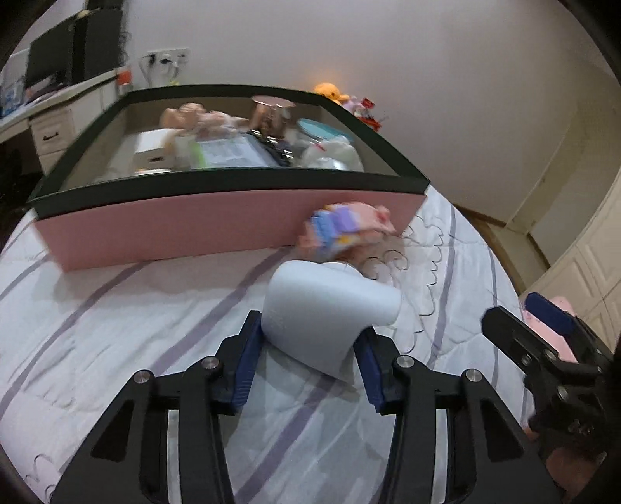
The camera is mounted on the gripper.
measured depth of the white bottle near (330,306):
9cm
sensor-to-point (376,185) distance:
15cm
distance camera to the pink box near (233,221):
13cm
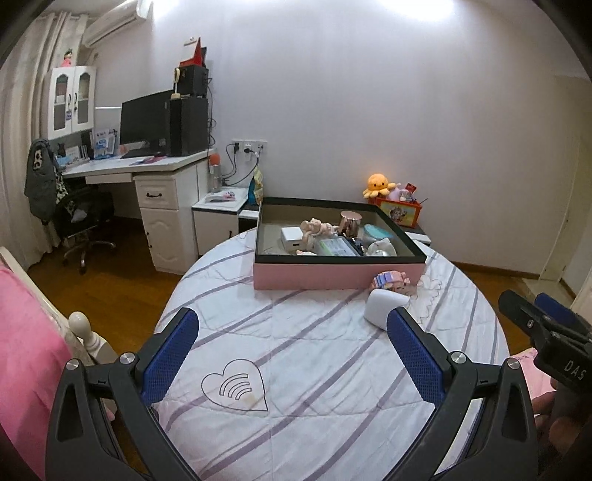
measured depth of the copper-coloured jar near (350,221):
44cm
sensor-to-point (439,239) distance:
157cm
distance camera to point (166,205):
111cm
